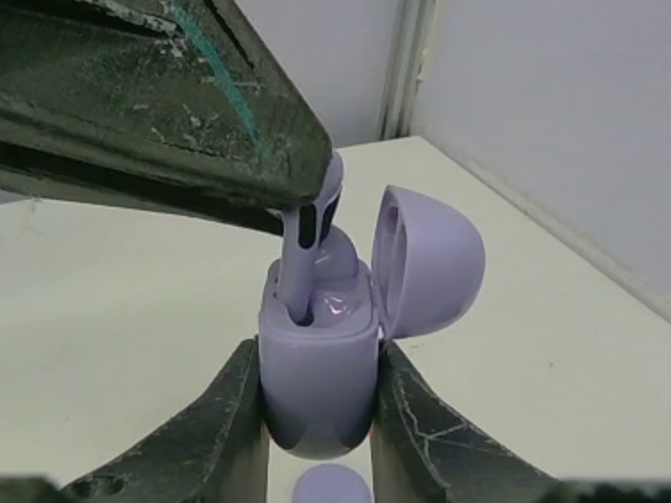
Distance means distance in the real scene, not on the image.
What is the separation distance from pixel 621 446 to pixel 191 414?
48.3 centimetres

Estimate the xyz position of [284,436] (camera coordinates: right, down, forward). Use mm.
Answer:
(-9, 31, 118)

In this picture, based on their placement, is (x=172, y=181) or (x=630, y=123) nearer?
(x=172, y=181)

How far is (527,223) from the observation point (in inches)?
29.59

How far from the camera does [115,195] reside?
0.13m

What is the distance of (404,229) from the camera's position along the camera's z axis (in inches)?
4.45

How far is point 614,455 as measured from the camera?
498 mm

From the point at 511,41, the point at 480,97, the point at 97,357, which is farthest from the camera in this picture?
the point at 480,97

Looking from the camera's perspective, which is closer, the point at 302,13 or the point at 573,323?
the point at 573,323

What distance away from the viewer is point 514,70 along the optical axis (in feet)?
2.45

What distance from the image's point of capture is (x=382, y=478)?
0.11 metres

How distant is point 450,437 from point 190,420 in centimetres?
3.6

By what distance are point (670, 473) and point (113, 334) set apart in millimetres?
426

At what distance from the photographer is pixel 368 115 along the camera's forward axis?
91.1 cm

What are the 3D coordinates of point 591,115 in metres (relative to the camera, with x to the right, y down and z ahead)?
(0.247, -0.131, 0.674)

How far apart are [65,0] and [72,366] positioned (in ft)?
1.45

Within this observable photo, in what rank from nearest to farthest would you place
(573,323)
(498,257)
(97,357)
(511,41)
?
(97,357) → (573,323) → (498,257) → (511,41)

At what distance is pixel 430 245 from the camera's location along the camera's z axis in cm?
11.1

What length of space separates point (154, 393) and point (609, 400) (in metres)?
0.35

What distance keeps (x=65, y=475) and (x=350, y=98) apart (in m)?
0.59

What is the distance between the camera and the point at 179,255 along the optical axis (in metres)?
0.63

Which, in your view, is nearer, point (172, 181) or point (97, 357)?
point (172, 181)

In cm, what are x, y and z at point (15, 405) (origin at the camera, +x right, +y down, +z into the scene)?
(-22.0, 10.6, 47.1)
